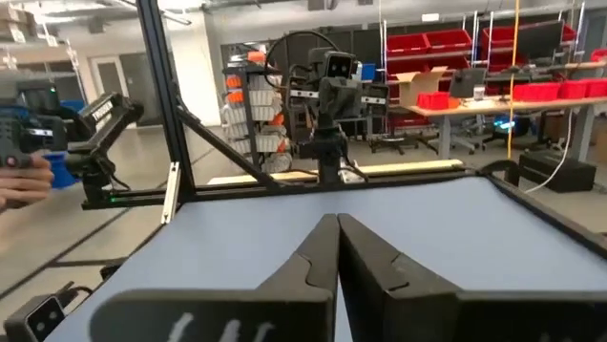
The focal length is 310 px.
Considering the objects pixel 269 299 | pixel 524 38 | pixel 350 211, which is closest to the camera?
pixel 269 299

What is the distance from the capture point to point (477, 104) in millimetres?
2317

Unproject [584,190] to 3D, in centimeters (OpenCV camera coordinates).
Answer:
(220.2, 15.3, 236.5)

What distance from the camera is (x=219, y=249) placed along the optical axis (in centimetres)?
52.1

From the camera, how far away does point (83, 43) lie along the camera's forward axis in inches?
161.19

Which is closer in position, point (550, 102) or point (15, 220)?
point (550, 102)

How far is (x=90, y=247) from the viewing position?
2246 mm

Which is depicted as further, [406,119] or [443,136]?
[406,119]

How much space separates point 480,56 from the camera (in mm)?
3697

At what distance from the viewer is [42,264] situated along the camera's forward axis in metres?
2.091

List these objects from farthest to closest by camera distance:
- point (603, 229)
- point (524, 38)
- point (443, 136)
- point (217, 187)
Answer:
1. point (524, 38)
2. point (443, 136)
3. point (603, 229)
4. point (217, 187)

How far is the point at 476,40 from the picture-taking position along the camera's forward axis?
3.669m

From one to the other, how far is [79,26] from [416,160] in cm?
463.6

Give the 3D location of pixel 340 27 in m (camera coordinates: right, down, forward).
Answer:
(0.482, -1.879, 4.014)

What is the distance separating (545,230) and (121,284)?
0.656 meters

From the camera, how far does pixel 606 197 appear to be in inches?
88.30

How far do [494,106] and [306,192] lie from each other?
6.776 feet

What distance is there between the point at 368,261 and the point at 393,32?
4466mm

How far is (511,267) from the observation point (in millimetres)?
414

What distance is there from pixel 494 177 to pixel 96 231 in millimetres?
2827

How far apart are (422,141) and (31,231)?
4138 mm

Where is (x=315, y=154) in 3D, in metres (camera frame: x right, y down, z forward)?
(0.028, -0.039, 0.720)

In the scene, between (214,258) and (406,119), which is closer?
(214,258)
